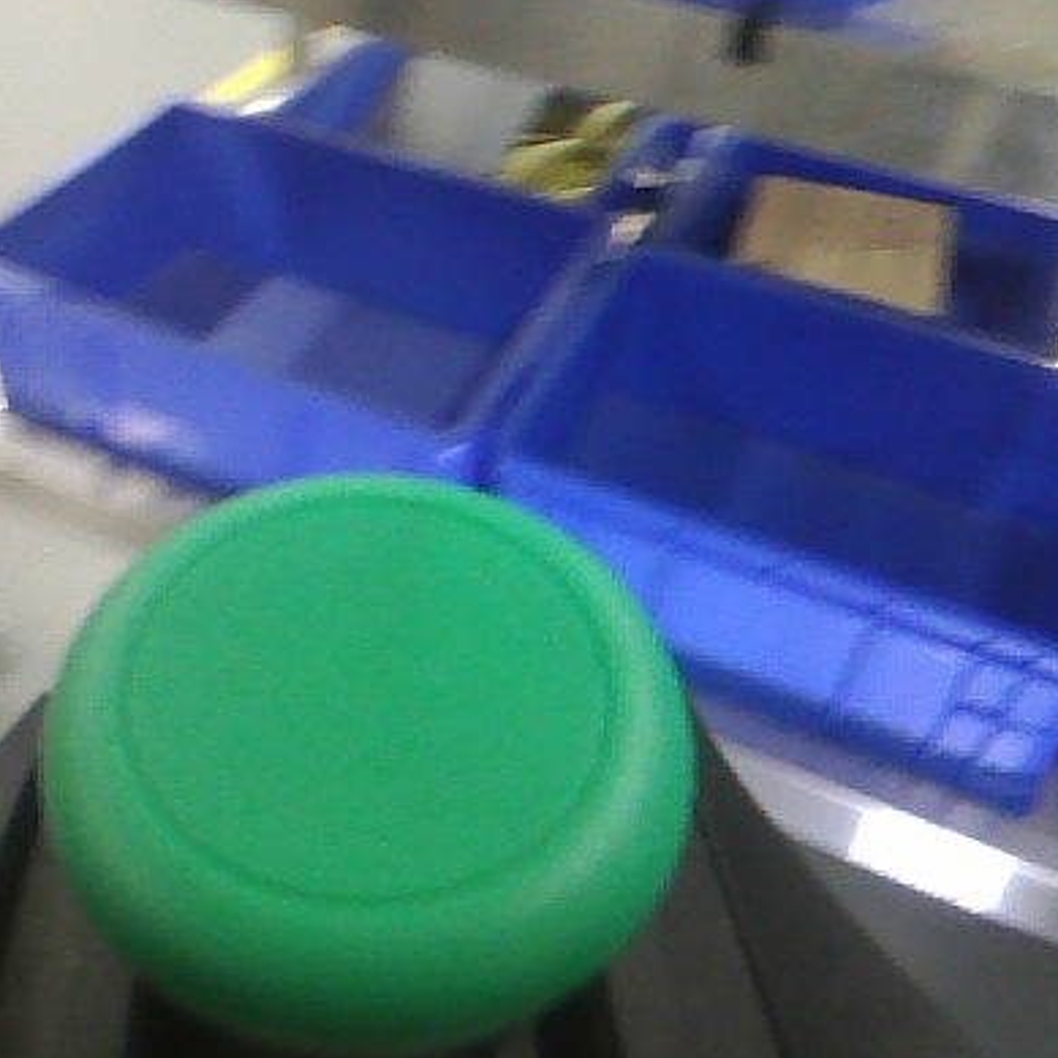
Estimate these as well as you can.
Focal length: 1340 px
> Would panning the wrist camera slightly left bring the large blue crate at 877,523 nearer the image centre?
no
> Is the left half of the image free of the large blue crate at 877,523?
yes
